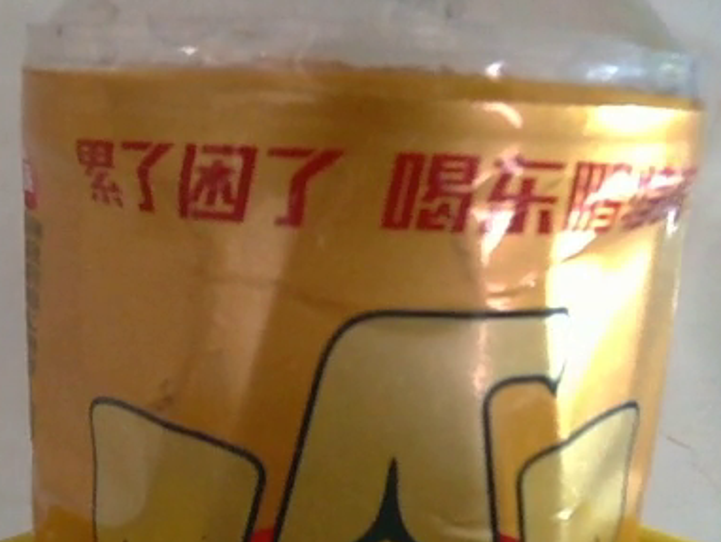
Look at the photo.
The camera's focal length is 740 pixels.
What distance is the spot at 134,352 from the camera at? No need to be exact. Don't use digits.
Sixty-one millimetres.
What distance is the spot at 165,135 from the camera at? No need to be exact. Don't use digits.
Fifty-nine millimetres.
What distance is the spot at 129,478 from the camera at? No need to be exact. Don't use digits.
Sixty-two millimetres.
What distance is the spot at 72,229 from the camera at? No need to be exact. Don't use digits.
Sixty-three millimetres.
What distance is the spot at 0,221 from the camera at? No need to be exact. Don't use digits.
One hundred twenty-six millimetres.
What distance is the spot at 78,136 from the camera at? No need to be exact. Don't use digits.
Sixty-one millimetres.
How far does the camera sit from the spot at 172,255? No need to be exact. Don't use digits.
Sixty millimetres.
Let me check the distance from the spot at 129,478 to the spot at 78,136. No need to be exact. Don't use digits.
Twenty-nine millimetres.
